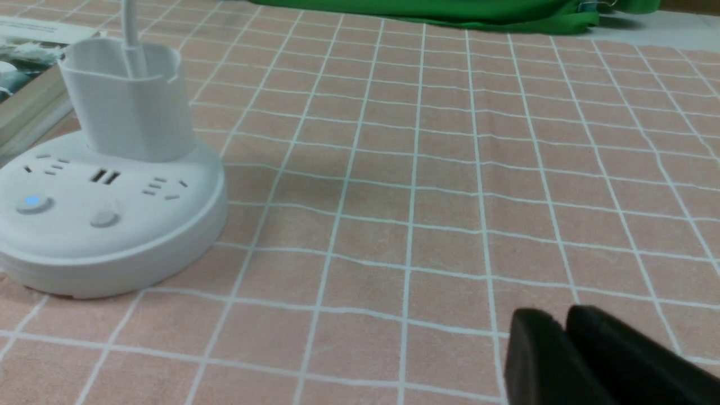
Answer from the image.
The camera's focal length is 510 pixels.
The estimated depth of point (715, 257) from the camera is 12.8 inches.
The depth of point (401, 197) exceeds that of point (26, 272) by 3.5 inches.
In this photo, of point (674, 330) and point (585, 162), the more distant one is point (585, 162).
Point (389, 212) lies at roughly 13.2 inches from the camera.
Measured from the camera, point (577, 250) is 12.7 inches away.
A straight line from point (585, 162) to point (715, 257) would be 4.4 inches long.
